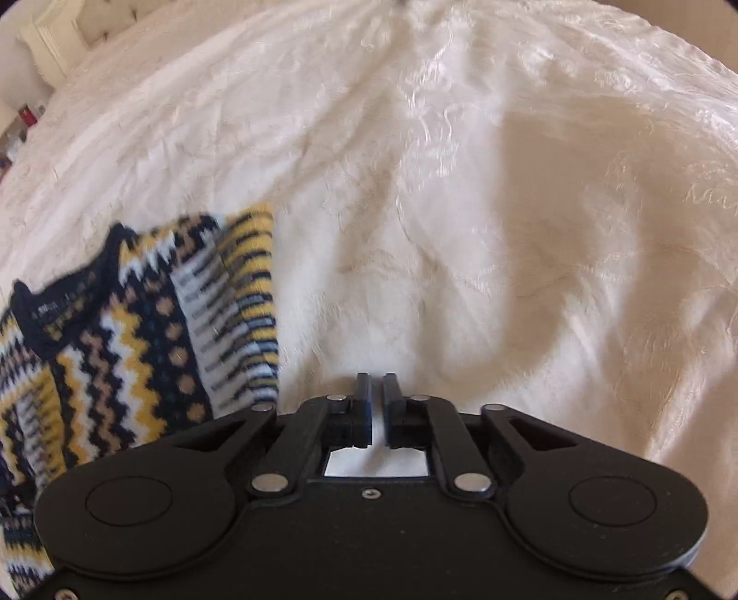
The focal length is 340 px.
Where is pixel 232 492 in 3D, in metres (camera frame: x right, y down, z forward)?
(-0.025, 0.035, 0.051)

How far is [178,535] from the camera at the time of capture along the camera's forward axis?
3.8 cm

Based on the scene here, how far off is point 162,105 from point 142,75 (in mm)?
392

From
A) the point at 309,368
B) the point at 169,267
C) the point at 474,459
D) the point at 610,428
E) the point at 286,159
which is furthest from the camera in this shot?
the point at 286,159

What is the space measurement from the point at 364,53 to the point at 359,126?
18.2 centimetres

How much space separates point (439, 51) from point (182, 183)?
274 mm

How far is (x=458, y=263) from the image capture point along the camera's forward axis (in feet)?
0.554

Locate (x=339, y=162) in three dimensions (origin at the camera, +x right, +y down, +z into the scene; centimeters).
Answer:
(-2.2, -9.1, 21.3)

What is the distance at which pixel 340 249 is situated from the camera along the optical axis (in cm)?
18.6

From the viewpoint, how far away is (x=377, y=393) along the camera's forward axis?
146 mm

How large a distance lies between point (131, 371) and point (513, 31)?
0.510 metres

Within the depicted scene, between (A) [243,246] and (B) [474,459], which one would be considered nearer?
(B) [474,459]

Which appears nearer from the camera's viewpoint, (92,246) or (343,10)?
(92,246)

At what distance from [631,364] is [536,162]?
0.137 meters

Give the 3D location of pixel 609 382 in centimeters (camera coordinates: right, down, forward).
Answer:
(10.4, 3.6, 12.3)

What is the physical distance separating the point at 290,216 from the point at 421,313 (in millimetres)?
101

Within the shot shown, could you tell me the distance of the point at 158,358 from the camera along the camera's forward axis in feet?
0.574

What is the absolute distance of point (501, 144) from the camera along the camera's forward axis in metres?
0.212

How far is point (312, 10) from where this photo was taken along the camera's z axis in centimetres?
43.4

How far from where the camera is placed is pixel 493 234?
0.175 m

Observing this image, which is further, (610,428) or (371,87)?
(371,87)

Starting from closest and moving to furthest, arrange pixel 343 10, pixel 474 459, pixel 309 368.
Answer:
pixel 474 459 < pixel 309 368 < pixel 343 10

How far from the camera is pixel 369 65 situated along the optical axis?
303 millimetres
